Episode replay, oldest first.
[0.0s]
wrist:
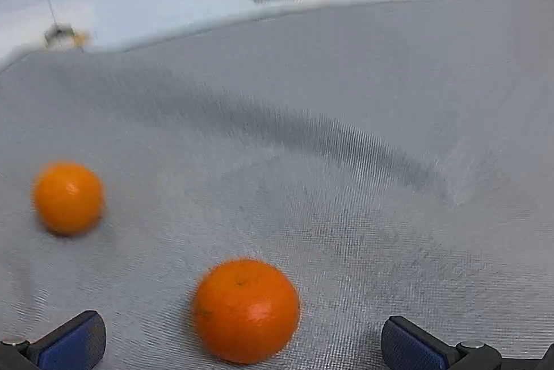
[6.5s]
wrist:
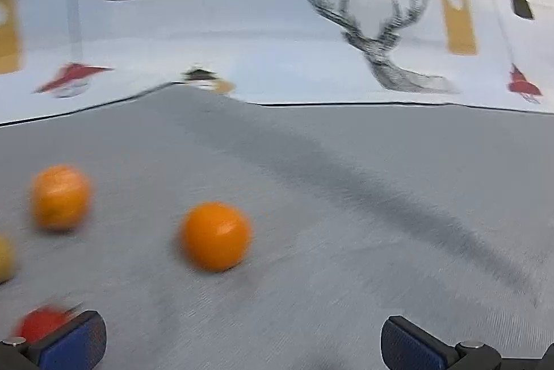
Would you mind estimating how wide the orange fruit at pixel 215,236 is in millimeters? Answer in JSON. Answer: {"value_mm": 38}
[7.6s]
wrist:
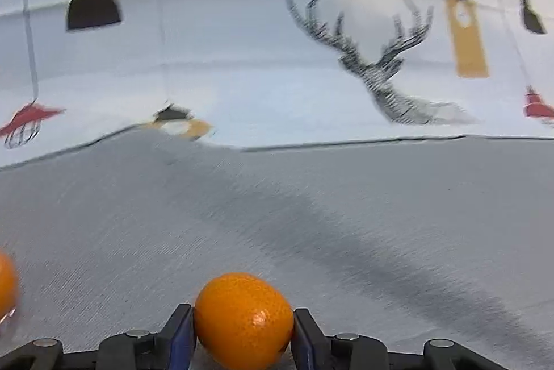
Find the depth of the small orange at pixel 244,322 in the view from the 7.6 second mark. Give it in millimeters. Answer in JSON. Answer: {"value_mm": 122}
